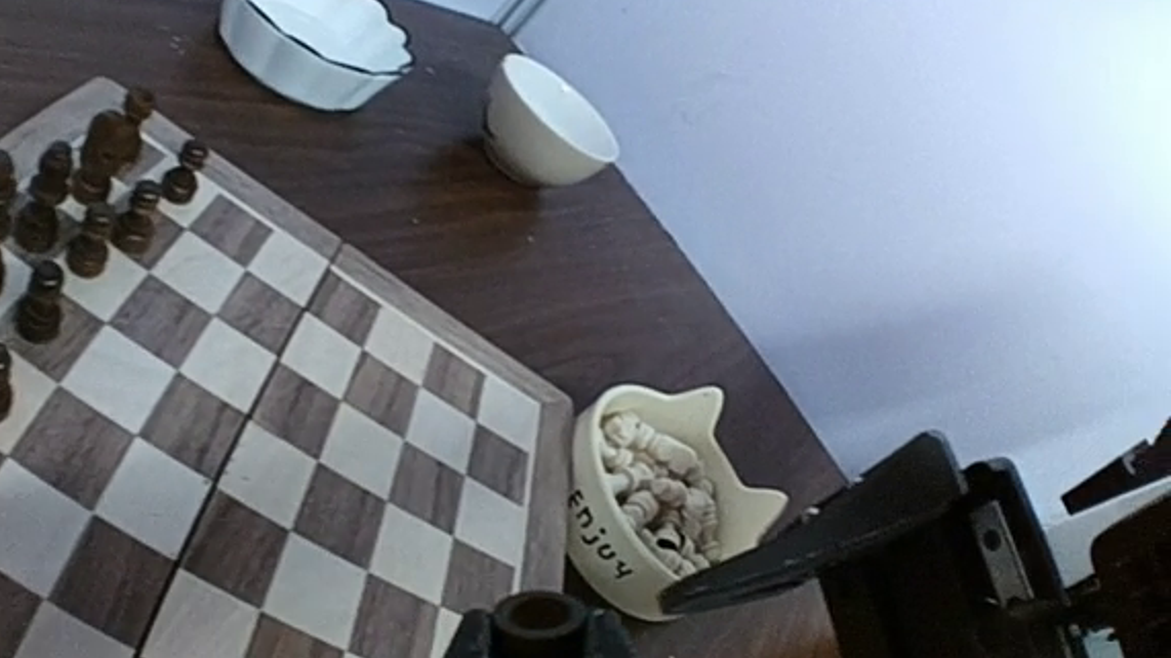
[request] What does the plain white bowl at (548,140) measure across? Reply in plain English.
[reply] The plain white bowl at (548,140): about 10.2 cm.
[request] what depth is the chessboard at (234,515) at
Reply in plain English.
[reply] The depth is 19.3 cm.
[request] Who is nearer to the camera, the dark pawn at (179,181) or the round bowl at (608,552)? Reply in plain English.
[reply] The dark pawn sits closer.
